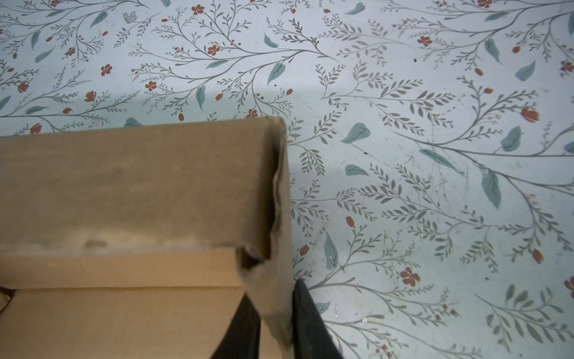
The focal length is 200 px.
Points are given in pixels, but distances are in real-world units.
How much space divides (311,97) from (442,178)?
0.502ft

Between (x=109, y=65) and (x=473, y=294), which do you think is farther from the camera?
(x=109, y=65)

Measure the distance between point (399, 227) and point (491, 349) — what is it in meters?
0.10

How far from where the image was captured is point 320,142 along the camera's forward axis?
215 mm

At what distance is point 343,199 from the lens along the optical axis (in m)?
0.20

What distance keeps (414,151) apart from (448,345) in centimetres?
15.5

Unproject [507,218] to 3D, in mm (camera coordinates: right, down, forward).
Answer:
(207, 36, 180)

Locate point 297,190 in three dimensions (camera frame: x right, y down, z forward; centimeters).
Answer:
(2.1, 1.5, 20.3)

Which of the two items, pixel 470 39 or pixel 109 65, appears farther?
pixel 109 65

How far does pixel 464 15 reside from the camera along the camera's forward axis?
0.24 m

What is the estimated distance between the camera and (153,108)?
0.24 metres

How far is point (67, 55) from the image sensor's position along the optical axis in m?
0.28

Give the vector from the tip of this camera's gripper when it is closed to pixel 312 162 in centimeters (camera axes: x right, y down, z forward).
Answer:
(3.9, -6.2, 11.5)

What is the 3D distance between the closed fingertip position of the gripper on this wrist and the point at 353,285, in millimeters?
114

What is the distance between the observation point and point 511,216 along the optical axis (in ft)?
0.59

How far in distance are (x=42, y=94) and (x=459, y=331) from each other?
518 mm

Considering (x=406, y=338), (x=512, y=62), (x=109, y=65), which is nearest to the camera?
(x=406, y=338)

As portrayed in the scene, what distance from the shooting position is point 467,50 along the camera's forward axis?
23.0cm

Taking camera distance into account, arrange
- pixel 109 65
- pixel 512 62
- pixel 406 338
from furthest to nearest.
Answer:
pixel 109 65 > pixel 512 62 > pixel 406 338

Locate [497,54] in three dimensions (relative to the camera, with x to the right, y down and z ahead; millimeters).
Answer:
(247, -125, 225)

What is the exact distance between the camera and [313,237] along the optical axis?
0.19 metres

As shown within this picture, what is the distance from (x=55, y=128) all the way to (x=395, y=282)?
1.347 feet

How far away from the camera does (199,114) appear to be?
0.24m

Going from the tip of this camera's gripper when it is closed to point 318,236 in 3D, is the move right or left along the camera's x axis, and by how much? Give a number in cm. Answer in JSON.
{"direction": "right", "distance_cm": 4.0}

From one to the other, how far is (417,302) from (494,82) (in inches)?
9.06

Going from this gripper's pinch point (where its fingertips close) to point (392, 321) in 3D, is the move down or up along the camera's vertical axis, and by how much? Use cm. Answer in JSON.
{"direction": "down", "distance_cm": 6.3}
